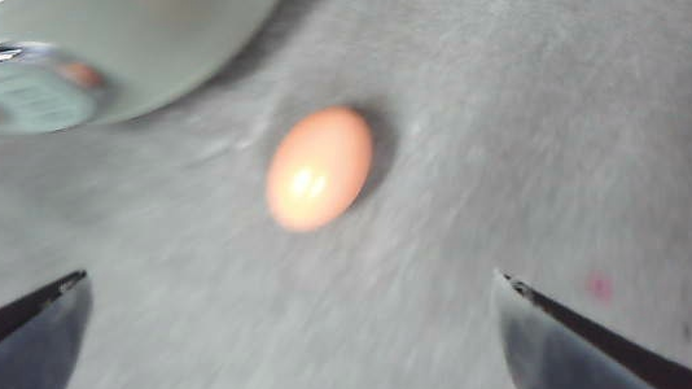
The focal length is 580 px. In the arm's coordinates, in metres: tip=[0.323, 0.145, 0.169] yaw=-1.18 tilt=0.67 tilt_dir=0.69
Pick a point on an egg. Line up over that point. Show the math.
Egg: pixel (320, 167)
Where the gripper would land: (372, 310)
Error right in the image ~ -0.018 m
Error up in the image ~ 0.061 m
Image right, in the arm's axes = (cos(yaw), sin(yaw)) = (cos(-1.18), sin(-1.18)) = (0.381, -0.925)
Image up, in the arm's axes = (-sin(yaw), cos(yaw)) = (0.925, 0.381)
Move = error right * image right + error up * image up = -0.018 * (0.381, -0.925) + 0.061 * (0.925, 0.381) = (0.050, 0.040) m
Goal = tip + move = (0.323, 0.145) + (0.050, 0.040) = (0.373, 0.185) m
Length of the move = sqrt(0.050**2 + 0.040**2) = 0.064 m
Lined up to begin with (within 0.02 m)? 0.064 >= 0.02, so no
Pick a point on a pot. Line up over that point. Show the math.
Pot: pixel (179, 9)
Where the gripper would land: (372, 310)
Error right in the image ~ -0.068 m
Error up in the image ~ 0.118 m
Image right, in the arm's axes = (cos(yaw), sin(yaw)) = (cos(-1.18), sin(-1.18)) = (0.381, -0.925)
Image up, in the arm's axes = (-sin(yaw), cos(yaw)) = (0.925, 0.381)
Move = error right * image right + error up * image up = -0.068 * (0.381, -0.925) + 0.118 * (0.925, 0.381) = (0.083, 0.108) m
Goal = tip + move = (0.323, 0.145) + (0.083, 0.108) = (0.406, 0.253) m
Length of the move = sqrt(0.083**2 + 0.108**2) = 0.136 m
Lined up to begin with (within 0.02 m)? 0.136 >= 0.02, so no
